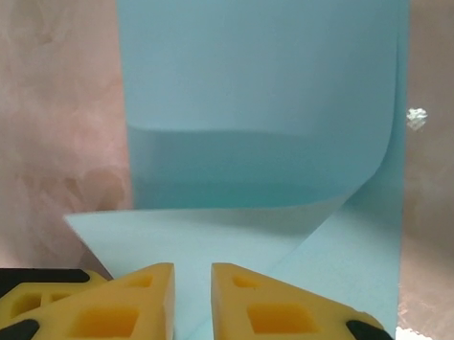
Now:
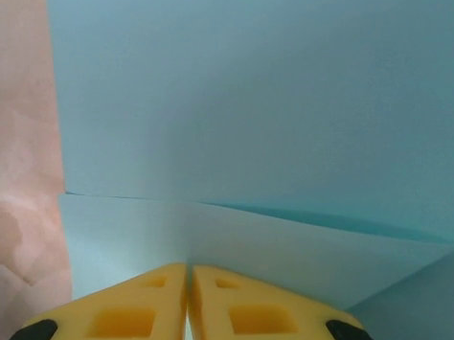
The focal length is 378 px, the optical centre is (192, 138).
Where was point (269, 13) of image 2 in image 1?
[332, 8]
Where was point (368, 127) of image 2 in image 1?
[405, 83]
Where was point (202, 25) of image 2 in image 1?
[282, 19]
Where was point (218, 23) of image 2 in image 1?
[294, 17]
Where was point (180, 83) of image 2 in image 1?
[264, 61]
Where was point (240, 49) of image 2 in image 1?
[311, 34]
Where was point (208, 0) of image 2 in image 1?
[287, 1]
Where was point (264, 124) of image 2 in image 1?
[329, 87]
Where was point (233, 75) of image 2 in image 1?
[305, 53]
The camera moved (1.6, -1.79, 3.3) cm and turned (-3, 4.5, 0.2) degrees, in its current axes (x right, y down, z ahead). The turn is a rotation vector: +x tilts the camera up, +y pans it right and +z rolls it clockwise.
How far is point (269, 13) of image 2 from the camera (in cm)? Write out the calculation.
Same point in image 1: (332, 8)
Lens distortion: small
With the camera's turn undone = (332, 8) rotated by (3, -4.5, -0.2) degrees = (301, -11)
Parallax in x = 301 - 269 = 32 px
Pixels from centre = 301 - 192 = 109 px
Depth = (focal length * move right - pixels from centre * move ahead) / parallax = (378 * 1.6 - 109 * 3.3) / 32 = (604.8 - 359.7) / 32 = 245.1 / 32 = 7.7 cm
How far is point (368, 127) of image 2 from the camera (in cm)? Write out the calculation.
Same point in image 1: (405, 83)
Lens distortion: small
With the camera's turn undone = (405, 83) rotated by (3, -4.5, -0.2) degrees = (369, 65)
Parallax in y = 65 - 127 = -62 px
Pixels from centre = 65 - 138 = -73 px
Depth = (focal length * move down - pixels from centre * move ahead) / parallax = (378 * (-1.79) - (-73) * 3.3) / (-62) = (-676.62 - (-240.9)) / (-62) = -435.72 / (-62) = 7.0 cm
